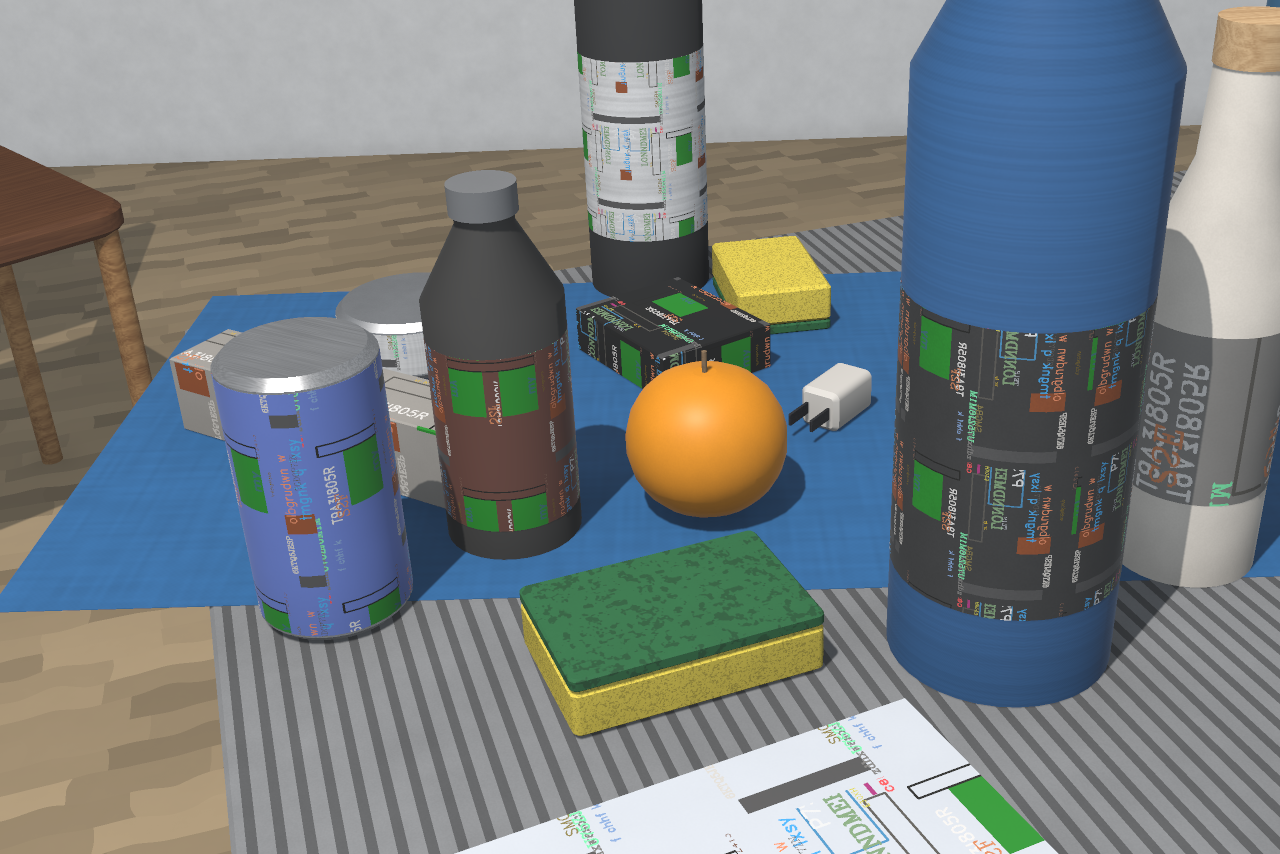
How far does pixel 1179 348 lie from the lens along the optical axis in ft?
1.857

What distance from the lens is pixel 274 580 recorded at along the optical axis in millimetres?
591

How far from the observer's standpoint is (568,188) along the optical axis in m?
2.986

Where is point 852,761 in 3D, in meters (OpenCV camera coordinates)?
(0.075, 0.117, 0.507)

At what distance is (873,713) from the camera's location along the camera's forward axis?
53.0cm

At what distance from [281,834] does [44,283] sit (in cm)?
238.5

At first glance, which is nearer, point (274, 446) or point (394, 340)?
point (274, 446)

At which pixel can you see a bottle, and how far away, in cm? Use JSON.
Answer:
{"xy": [500, 378], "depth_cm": 61.0}

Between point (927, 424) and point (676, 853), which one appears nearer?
point (676, 853)

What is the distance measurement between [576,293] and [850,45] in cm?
236.0

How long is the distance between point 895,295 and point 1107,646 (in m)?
0.379

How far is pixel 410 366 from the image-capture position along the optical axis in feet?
2.668

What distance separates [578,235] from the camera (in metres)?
2.740

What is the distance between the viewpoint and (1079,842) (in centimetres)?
48.4

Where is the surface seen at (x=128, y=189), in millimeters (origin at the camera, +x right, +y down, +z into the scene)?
(-1103, -512, 3116)

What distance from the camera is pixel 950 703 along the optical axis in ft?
1.806

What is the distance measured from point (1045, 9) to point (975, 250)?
0.077 meters

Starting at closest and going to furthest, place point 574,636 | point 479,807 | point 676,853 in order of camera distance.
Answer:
1. point 676,853
2. point 479,807
3. point 574,636
